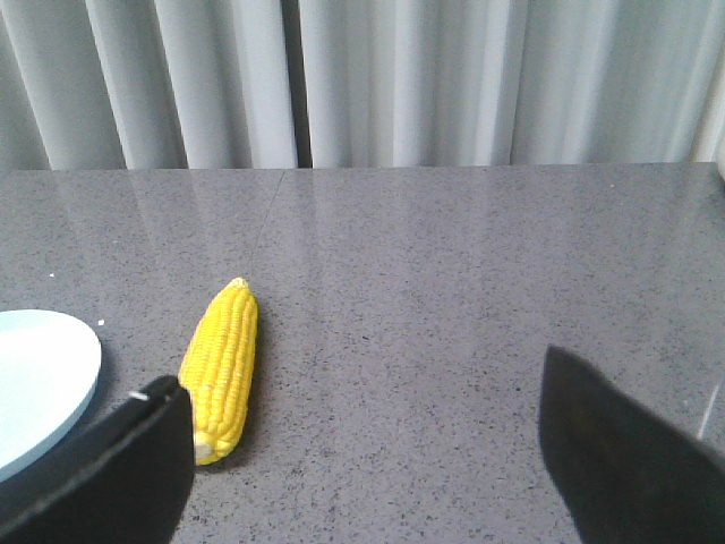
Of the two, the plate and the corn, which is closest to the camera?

The corn.

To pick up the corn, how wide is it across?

4.7cm.

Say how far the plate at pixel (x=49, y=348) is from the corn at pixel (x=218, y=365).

17.4cm.

